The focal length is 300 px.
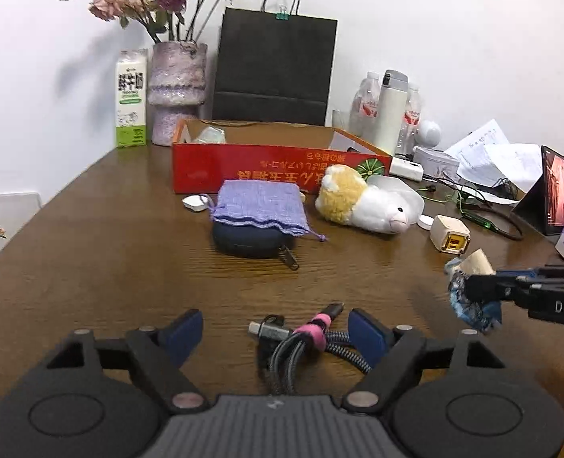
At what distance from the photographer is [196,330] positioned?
0.438ft

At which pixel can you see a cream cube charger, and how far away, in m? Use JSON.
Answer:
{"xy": [450, 238], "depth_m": 0.329}

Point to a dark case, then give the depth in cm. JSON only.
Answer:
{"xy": [251, 242], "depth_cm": 27.0}

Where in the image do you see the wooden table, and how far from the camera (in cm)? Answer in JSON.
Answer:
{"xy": [119, 260], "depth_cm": 25.5}

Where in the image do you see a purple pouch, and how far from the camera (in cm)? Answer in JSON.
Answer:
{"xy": [259, 206], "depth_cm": 29.7}

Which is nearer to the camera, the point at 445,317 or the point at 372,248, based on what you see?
the point at 445,317

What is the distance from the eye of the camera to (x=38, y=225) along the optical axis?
287 millimetres

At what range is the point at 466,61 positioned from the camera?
0.70 meters

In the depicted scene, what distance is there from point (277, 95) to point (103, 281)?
0.54 metres

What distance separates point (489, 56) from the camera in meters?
0.69

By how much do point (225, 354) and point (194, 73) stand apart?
59.1 centimetres

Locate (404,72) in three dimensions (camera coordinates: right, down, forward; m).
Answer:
(0.352, -0.451, 0.721)

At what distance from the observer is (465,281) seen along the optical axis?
0.20m

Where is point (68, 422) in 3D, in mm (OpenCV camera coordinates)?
(-42, 38, 38)

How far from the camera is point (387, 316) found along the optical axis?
231mm

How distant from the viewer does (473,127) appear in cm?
81.5

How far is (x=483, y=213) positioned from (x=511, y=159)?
1.072 ft

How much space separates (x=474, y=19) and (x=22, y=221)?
1.64 m

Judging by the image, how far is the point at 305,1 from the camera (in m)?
0.60

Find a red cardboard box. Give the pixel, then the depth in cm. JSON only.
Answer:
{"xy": [279, 164], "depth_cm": 40.9}

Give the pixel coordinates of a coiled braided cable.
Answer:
(301,345)

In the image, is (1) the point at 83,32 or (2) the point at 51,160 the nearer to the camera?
(1) the point at 83,32

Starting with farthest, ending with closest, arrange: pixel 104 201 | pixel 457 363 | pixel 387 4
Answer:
1. pixel 387 4
2. pixel 104 201
3. pixel 457 363
